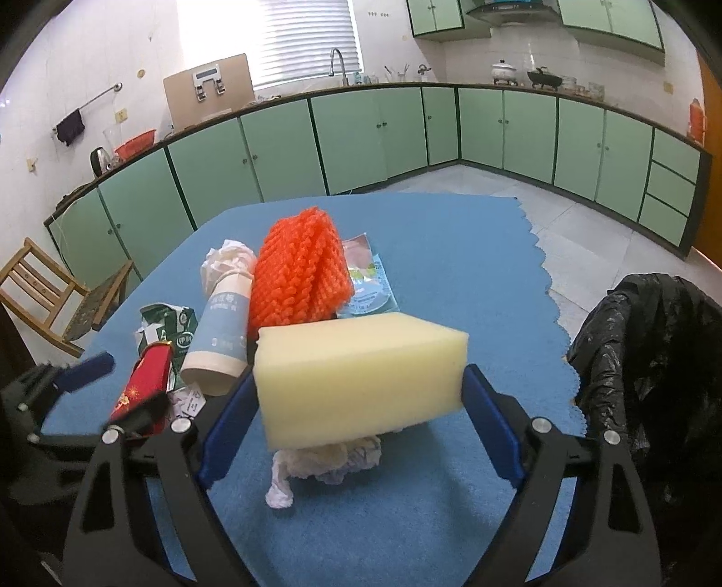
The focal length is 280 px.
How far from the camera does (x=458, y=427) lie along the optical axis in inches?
5.64

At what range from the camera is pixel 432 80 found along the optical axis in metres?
2.128

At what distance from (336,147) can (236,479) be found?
1792 millimetres

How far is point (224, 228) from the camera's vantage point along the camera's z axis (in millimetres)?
446

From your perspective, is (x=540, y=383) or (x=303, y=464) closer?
(x=303, y=464)

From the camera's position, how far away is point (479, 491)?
0.361ft

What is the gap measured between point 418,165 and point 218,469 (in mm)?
2267

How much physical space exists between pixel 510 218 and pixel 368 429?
0.325 meters

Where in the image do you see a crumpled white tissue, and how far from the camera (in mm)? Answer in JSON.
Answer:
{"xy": [325, 458], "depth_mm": 109}

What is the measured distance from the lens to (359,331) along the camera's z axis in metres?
0.131

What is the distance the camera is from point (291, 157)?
1.484 metres

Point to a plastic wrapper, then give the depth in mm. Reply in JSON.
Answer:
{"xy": [366, 280], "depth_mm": 249}

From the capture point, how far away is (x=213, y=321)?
16.6cm

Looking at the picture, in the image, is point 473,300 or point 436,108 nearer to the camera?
point 473,300

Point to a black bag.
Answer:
[652, 353]

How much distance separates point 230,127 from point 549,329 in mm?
1619

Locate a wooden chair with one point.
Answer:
(57,298)

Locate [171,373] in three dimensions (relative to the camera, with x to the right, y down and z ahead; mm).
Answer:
(-135, 57, 158)

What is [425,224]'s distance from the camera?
333 millimetres

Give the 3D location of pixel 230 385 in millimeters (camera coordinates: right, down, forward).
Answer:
(-87, 61, 165)

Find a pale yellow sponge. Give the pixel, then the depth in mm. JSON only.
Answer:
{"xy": [361, 376], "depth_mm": 98}
